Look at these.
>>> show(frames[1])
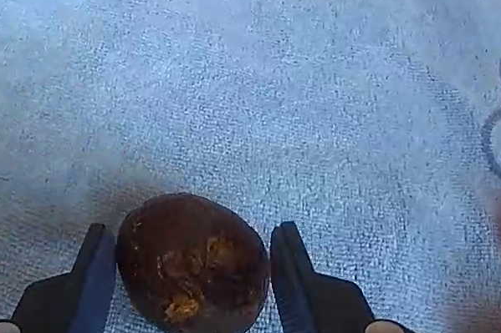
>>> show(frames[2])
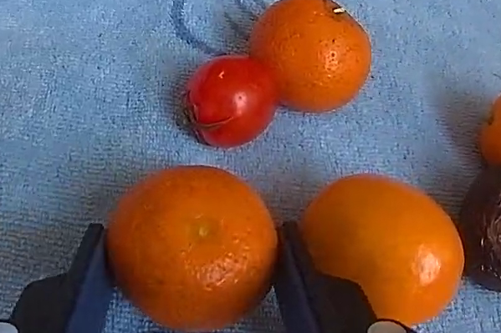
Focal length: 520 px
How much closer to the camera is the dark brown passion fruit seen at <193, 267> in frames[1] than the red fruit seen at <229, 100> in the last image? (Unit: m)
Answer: 0.030
